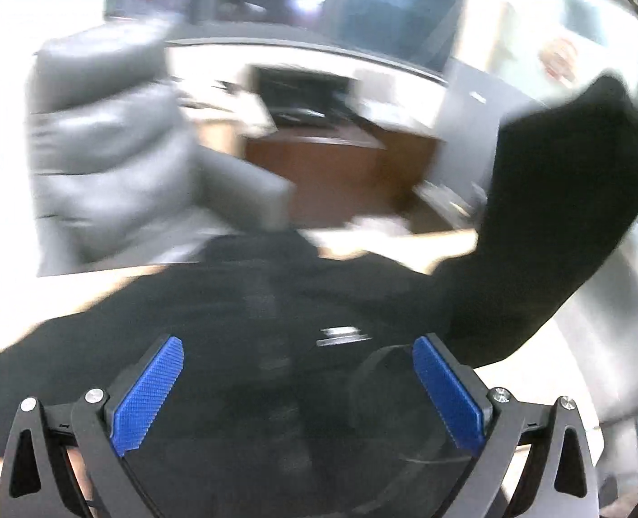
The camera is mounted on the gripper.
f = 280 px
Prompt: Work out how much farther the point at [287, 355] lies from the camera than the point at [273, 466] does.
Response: 0.10 m

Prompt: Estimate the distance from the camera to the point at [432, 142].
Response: 1.56 m

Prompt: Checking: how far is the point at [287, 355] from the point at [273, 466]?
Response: 0.15 m

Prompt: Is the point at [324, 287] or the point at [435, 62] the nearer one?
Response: The point at [324, 287]

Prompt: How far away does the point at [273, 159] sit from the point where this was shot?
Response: 1.22 m

